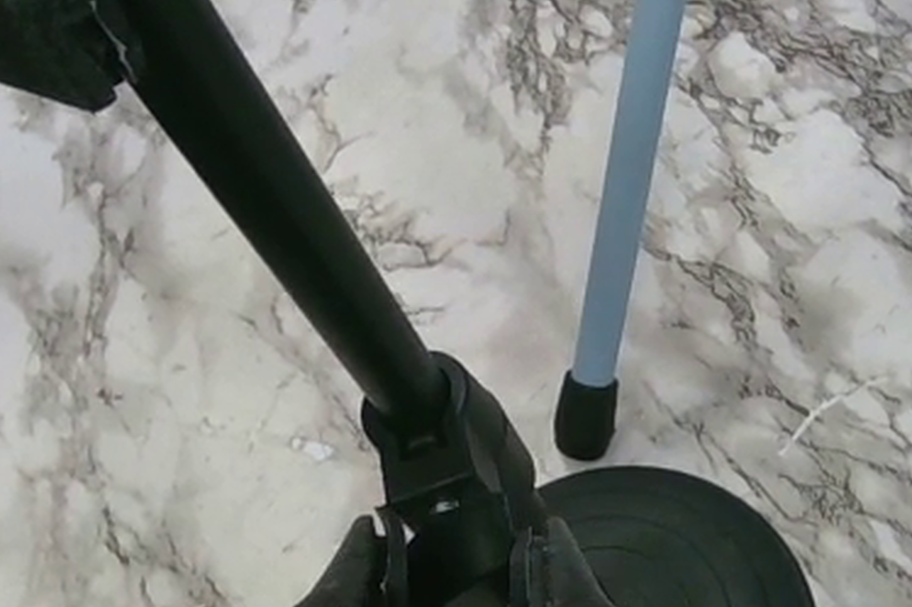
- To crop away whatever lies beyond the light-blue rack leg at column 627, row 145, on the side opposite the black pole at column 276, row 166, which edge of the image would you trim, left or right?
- Right
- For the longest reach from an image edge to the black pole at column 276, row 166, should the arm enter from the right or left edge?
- Right
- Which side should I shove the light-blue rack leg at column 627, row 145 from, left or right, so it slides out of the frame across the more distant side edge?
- Right
